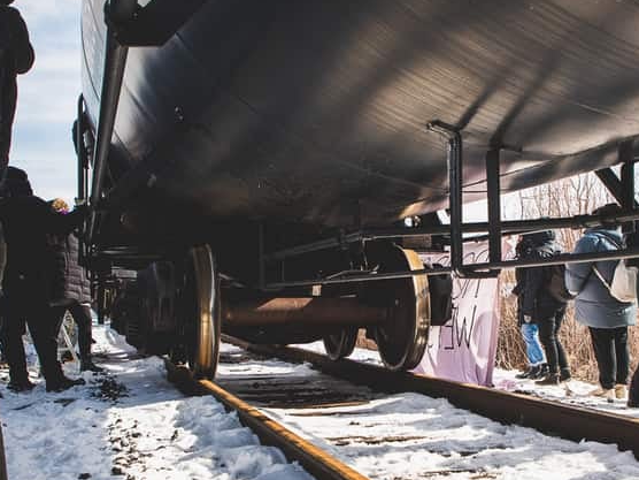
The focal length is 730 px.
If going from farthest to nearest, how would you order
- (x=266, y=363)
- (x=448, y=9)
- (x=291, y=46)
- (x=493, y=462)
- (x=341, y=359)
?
(x=266, y=363) > (x=341, y=359) > (x=493, y=462) > (x=291, y=46) > (x=448, y=9)

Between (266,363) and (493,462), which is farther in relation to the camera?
(266,363)

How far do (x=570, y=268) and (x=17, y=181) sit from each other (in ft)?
14.1

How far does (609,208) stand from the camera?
2586mm

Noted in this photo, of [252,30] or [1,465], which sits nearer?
[1,465]

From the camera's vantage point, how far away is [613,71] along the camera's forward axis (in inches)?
71.9

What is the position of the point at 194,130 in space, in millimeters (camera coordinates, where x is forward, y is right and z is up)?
(3374, -545, 484)

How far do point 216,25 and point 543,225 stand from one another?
144cm

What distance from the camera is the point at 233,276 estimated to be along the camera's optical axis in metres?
5.65

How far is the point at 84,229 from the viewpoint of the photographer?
7504mm

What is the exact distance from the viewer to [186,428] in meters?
3.76

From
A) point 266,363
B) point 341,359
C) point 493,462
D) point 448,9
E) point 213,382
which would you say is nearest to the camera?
point 448,9

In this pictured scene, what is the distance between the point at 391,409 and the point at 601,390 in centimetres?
230

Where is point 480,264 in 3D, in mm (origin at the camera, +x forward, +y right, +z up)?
(2718, 615, -92)

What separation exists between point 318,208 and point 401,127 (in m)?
1.66

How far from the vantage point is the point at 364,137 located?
2.80 metres

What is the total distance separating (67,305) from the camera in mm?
6145

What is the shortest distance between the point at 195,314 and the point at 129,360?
387 centimetres

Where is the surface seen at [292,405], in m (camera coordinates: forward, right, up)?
(4.51, -0.16, -1.02)

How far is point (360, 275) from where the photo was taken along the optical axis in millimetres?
4086

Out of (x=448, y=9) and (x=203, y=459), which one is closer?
(x=448, y=9)

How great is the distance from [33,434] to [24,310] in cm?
208

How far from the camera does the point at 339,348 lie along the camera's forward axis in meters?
6.19
